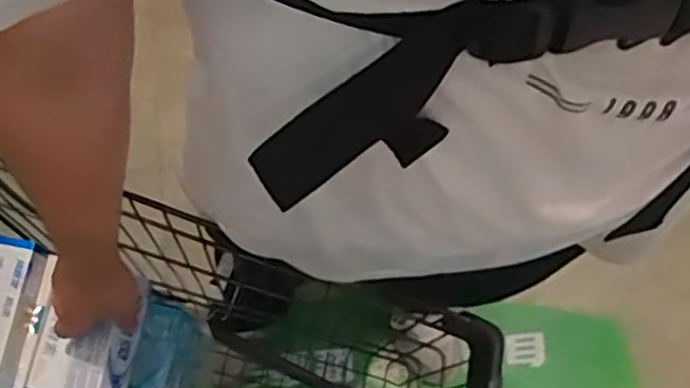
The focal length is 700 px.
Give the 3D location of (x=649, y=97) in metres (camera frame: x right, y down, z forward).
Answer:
(0.124, -0.038, 0.335)

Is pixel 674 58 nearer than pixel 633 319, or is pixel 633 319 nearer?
pixel 674 58

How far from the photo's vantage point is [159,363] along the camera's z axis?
30.38 inches

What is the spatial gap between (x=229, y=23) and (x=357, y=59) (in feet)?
0.25

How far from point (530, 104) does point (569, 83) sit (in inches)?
0.66

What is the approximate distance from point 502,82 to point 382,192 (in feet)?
0.34

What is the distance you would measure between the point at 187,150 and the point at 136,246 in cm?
21.5

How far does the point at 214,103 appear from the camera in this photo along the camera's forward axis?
17.93 inches

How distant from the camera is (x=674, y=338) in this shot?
1.54 meters

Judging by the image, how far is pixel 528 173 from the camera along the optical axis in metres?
0.36

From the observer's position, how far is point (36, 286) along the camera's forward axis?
0.73m

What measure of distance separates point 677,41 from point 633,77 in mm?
20

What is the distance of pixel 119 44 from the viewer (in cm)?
39.8

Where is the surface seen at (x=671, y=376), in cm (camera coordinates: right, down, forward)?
(61.7, 36.4, 148.8)

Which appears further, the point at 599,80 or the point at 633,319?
the point at 633,319

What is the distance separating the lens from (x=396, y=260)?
58.5 cm

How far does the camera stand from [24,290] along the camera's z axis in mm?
721

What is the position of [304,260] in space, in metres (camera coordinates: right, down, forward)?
(-0.037, 0.058, 0.601)

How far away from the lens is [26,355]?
0.72 m

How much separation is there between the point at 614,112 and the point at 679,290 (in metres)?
1.38
